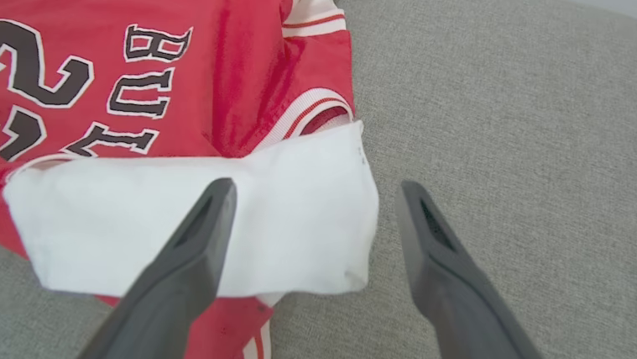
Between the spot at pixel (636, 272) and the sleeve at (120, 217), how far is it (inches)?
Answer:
9.8 in
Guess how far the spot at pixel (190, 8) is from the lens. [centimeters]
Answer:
24.5 cm
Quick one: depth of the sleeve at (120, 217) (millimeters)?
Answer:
139 mm
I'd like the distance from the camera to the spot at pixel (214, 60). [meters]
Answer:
0.208 m
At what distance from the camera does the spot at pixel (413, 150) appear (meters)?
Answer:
0.234 m
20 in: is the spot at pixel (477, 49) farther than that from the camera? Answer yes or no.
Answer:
no
